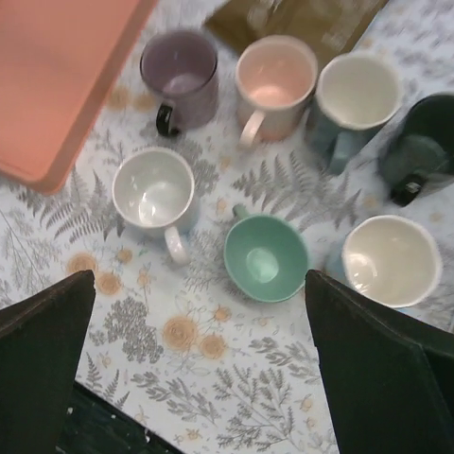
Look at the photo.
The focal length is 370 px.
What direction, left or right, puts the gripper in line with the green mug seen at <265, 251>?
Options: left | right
right
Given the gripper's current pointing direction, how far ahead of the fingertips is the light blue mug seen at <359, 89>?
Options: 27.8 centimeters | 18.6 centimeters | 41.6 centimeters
27.8 centimeters
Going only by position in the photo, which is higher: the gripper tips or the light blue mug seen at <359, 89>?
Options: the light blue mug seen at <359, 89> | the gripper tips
the light blue mug seen at <359, 89>
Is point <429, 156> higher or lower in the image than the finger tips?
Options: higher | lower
higher
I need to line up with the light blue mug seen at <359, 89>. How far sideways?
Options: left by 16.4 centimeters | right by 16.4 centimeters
right by 16.4 centimeters
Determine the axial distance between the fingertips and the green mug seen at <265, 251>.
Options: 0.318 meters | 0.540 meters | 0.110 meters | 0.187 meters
0.187 meters
